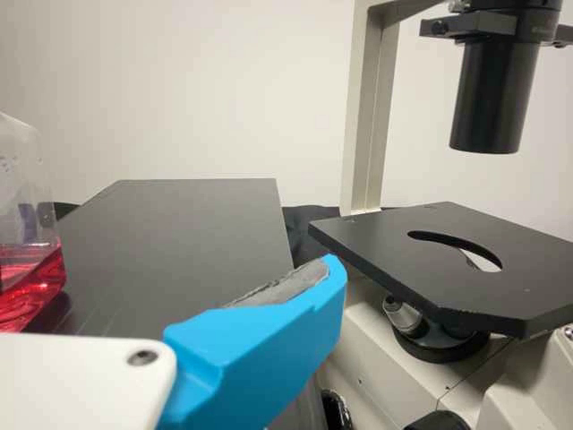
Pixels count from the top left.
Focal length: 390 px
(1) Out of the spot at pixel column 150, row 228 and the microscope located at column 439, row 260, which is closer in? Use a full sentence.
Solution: Of the microscope located at column 439, row 260 and the spot at pixel column 150, row 228, the one nearer the lens is the microscope located at column 439, row 260.
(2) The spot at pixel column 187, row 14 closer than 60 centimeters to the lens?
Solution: nope
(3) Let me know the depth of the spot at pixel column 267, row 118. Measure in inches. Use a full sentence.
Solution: In this image, the depth of the spot at pixel column 267, row 118 is roughly 39.9 inches.
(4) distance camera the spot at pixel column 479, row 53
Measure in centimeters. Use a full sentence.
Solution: From where the picture was taken, the spot at pixel column 479, row 53 is about 25.7 centimeters away.
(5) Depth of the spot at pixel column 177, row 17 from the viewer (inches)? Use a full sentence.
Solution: Looking through the camera, the spot at pixel column 177, row 17 is about 36.6 inches away.
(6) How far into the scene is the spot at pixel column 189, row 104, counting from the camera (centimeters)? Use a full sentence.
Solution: Along the camera's viewing axis, the spot at pixel column 189, row 104 is 99.4 centimeters out.
